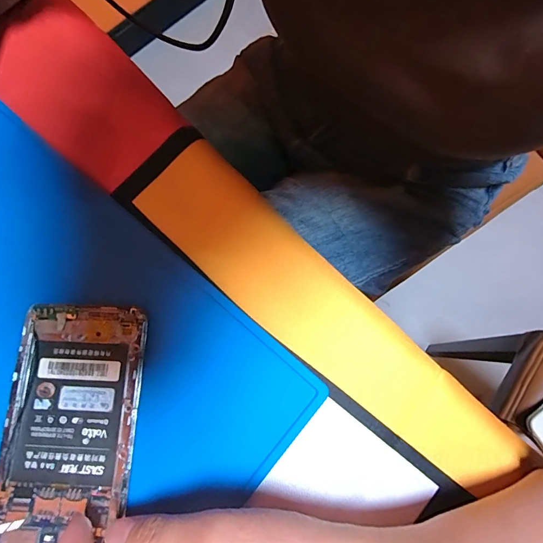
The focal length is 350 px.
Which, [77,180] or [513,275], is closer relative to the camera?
[77,180]

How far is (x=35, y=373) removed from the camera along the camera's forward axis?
7.55 inches

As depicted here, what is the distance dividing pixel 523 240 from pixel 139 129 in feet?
4.01

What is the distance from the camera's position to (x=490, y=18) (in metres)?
0.15

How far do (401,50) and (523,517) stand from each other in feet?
0.78

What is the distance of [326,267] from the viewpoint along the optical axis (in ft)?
0.74

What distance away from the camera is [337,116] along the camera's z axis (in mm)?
339

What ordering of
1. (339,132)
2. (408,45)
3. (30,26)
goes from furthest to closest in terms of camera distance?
(339,132), (30,26), (408,45)

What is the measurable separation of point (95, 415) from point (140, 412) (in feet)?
0.08

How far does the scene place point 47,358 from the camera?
0.19 meters

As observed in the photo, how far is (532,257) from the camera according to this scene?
1086 mm

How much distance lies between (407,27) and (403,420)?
8.31 inches

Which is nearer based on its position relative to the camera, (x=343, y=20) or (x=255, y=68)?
(x=343, y=20)

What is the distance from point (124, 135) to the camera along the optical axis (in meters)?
0.23

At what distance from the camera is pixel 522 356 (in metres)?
0.56

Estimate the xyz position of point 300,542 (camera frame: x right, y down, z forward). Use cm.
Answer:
(1.0, 10.0, 13.0)

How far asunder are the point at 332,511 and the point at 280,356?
0.08m

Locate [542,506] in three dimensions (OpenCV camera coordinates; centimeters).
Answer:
(11.9, 10.3, 15.9)

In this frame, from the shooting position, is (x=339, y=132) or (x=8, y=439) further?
(x=339, y=132)

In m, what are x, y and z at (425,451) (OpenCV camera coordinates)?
(0.083, 0.098, 0.194)

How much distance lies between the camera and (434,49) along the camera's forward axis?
18.6 cm

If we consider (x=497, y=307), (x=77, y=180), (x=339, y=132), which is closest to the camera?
(x=77, y=180)

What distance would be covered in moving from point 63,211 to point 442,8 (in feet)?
0.77
